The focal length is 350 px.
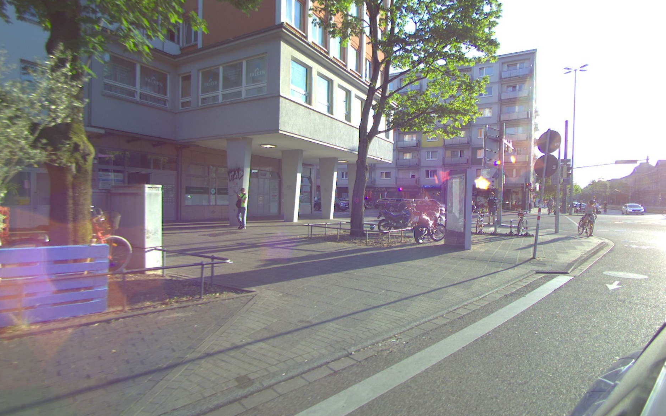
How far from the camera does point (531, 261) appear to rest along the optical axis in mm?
8382

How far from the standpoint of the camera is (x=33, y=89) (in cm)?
336

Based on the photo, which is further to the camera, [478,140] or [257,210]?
[478,140]

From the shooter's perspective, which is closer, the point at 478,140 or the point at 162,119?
the point at 162,119

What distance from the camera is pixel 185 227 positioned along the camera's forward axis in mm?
14498

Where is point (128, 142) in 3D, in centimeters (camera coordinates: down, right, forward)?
(-292, -942, 1598)

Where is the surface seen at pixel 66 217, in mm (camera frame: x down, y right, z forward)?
(136, -3715, 4844)

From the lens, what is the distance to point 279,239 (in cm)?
1165

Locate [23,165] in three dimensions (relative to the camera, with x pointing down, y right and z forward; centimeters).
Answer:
(-44, -333, 373)

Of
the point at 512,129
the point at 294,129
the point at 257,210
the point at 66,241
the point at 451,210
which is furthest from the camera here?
the point at 512,129

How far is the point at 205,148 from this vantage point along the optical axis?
19571 mm

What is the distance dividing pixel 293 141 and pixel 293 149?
7.74ft

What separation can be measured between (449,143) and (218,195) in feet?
132

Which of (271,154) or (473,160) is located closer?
(271,154)

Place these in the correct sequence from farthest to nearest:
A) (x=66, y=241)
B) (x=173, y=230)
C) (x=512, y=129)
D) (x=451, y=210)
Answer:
(x=512, y=129), (x=173, y=230), (x=451, y=210), (x=66, y=241)

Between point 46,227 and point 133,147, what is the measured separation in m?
12.8

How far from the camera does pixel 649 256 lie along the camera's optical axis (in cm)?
967

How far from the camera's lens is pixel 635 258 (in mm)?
9237

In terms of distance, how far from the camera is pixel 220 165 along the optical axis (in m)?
20.8

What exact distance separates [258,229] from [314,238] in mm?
3446

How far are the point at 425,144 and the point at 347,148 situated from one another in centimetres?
3730

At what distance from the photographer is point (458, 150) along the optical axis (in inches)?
2111

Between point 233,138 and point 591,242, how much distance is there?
14605 mm
